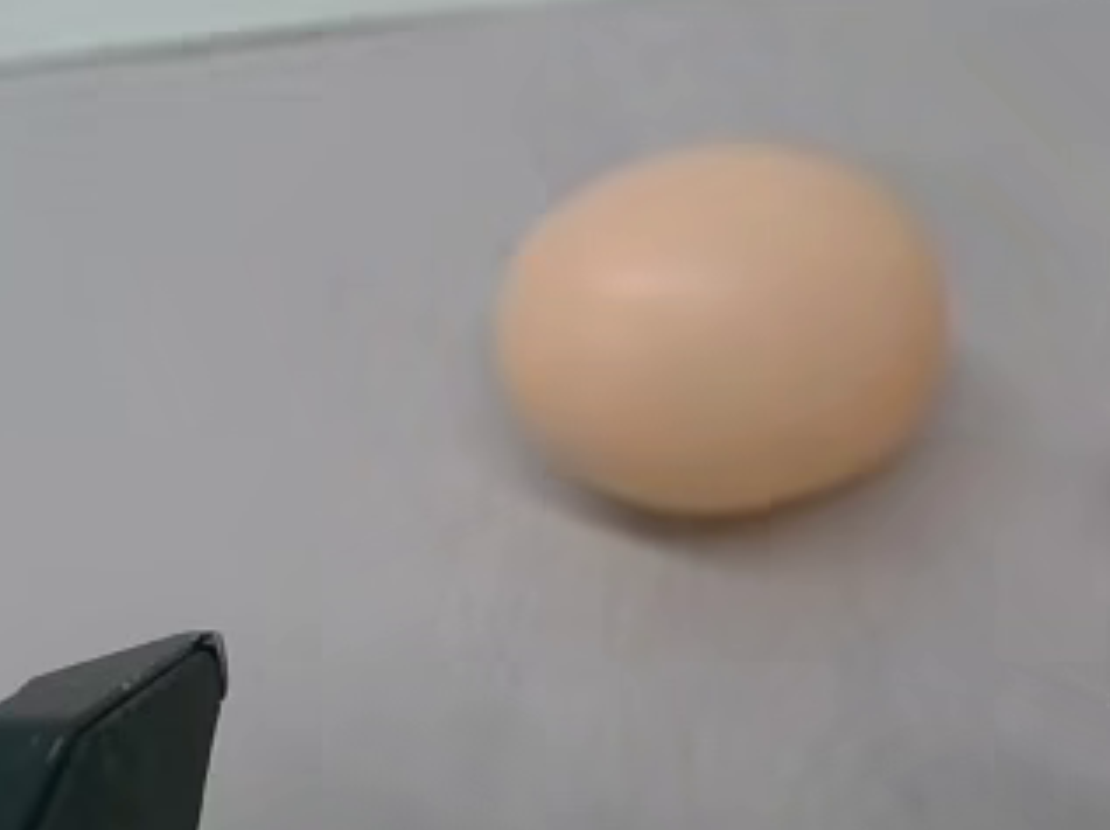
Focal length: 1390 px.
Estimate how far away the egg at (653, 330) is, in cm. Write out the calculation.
Real span: about 5.2 cm
Endpoints: (495, 330), (947, 330)
Apparent span = 947 - 495 = 452 px
Distance from the camera = focal length * real span / apparent span = 1390 * 5.2 / 452 = 16.0 cm
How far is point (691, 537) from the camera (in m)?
0.162
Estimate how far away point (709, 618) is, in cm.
15.7
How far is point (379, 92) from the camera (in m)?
0.209
